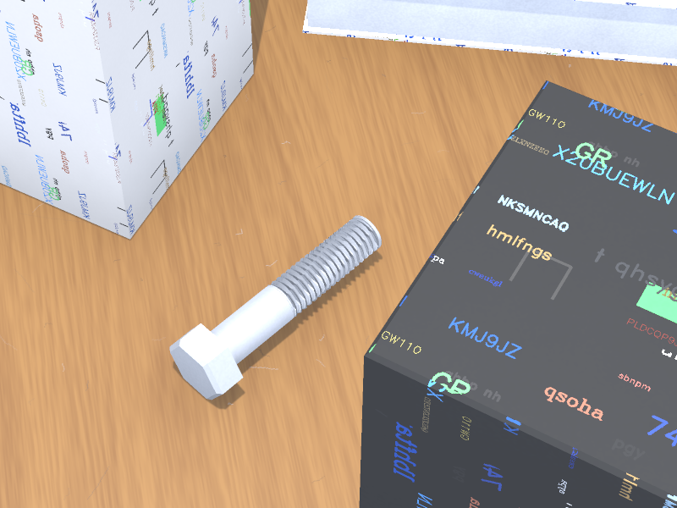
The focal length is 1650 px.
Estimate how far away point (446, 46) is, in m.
0.536
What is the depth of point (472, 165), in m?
0.507
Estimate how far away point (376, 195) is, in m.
0.500
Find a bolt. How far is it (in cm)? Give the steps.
Position in the image: (270, 310)
Endpoints: (185, 378), (375, 227)
Size in pixels = sqrt((375 - 185)**2 + (378 - 227)**2) = 243 px
Physical size ~ 7.0 cm
Distance = focal length * physical size / size in pixels = 1650 * 7.0 / 243 = 47.5 cm
